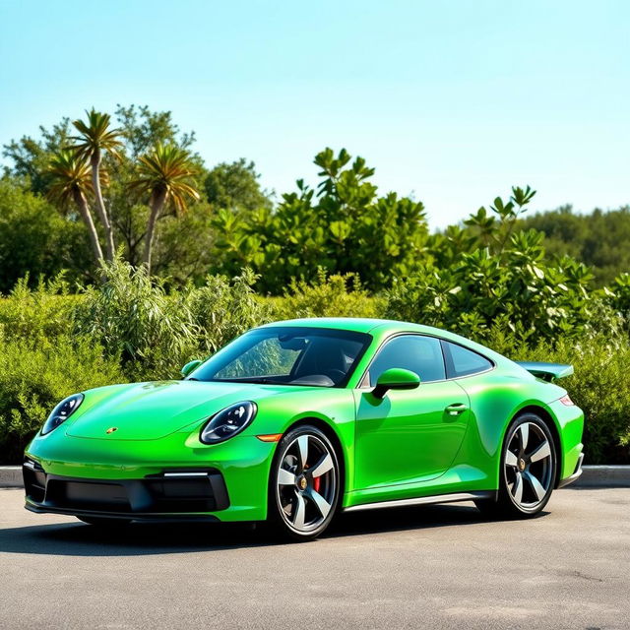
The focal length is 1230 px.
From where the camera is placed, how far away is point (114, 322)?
54.2ft

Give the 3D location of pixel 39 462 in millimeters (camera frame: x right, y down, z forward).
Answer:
(-1830, 979, 8180)

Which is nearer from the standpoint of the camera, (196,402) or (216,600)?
(216,600)

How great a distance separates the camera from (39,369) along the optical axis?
1323cm

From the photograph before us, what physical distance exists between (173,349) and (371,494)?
26.5 ft

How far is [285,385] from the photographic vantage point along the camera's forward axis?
8664 millimetres

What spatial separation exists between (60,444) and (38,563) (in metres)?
1.07

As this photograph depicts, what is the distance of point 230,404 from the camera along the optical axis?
8.09 metres

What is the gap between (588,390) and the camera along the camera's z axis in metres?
13.8

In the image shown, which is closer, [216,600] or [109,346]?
[216,600]

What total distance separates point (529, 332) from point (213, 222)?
1329 cm

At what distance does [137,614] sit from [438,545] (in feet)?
9.64

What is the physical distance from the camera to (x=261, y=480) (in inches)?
308

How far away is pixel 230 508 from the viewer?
7742mm

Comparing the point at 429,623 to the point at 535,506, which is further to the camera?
the point at 535,506

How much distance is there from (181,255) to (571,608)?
219 feet

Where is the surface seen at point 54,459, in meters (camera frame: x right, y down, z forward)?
(-1.70, 0.94, 8.05)

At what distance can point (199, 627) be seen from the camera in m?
5.65

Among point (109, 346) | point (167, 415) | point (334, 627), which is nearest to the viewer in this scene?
point (334, 627)

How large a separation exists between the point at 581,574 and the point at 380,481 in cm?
182

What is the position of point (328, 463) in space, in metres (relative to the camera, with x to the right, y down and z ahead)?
(0.09, 0.99, 8.23)

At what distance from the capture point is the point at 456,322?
17750 millimetres

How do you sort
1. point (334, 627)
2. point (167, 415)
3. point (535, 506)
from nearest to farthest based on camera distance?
1. point (334, 627)
2. point (167, 415)
3. point (535, 506)
